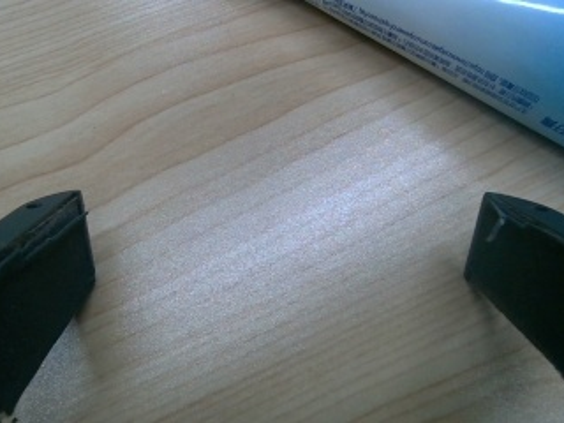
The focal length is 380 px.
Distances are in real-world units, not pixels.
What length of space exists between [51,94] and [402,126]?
4.31 inches

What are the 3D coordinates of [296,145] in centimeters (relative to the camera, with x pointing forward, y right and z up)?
(11.4, 0.4, 2.0)

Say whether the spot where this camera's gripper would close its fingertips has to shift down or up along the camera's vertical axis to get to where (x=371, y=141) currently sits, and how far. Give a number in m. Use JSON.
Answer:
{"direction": "up", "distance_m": 0.023}

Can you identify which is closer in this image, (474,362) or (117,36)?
(474,362)

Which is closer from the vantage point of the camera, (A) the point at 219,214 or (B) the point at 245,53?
(A) the point at 219,214

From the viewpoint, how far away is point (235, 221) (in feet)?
0.341

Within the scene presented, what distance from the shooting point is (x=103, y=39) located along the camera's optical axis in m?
0.124

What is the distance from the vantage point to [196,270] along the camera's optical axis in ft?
0.322

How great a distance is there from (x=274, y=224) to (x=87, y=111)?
0.220 ft

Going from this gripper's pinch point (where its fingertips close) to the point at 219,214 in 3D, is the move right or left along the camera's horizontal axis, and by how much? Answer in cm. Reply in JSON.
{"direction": "left", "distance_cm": 1.9}

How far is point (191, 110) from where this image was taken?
11.6 cm

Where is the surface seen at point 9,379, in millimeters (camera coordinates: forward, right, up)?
(59, -44, -27)

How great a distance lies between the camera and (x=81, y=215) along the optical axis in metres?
0.078

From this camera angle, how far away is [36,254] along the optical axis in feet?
0.211

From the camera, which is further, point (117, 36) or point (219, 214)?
point (117, 36)

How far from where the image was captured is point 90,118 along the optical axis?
0.112 m

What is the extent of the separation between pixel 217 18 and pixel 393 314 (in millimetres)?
110

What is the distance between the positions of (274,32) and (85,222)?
0.090 metres

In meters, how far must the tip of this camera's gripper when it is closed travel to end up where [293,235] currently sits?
0.009

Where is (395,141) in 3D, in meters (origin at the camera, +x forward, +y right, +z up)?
(0.118, 0.034, 0.021)

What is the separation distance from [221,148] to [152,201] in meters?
0.025

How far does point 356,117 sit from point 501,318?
0.068m

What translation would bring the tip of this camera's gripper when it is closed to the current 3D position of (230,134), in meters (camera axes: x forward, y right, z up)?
(0.002, -0.018, 0.025)

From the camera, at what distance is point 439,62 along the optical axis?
0.378 ft

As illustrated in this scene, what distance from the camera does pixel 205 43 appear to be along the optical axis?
126mm
